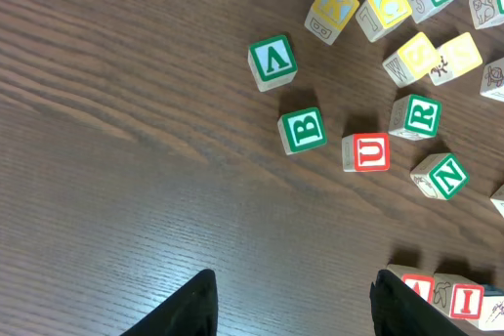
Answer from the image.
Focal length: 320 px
> hmm, the wooden cube near (414, 59)... left of my hand or right?
Options: right | left
right
> Would the hand remain short of the wooden cube near (414, 59) following a 10 cm forward move along its axis?
Options: Yes | No
Yes
> Is the block near (441, 177) less than 10 cm from where the fingers end?
Options: Yes | No
No
> To point directly at the wooden cube near (414, 59), which way does the arm need to shift in the wrist camera view, upward or downward?
Options: up | down
up
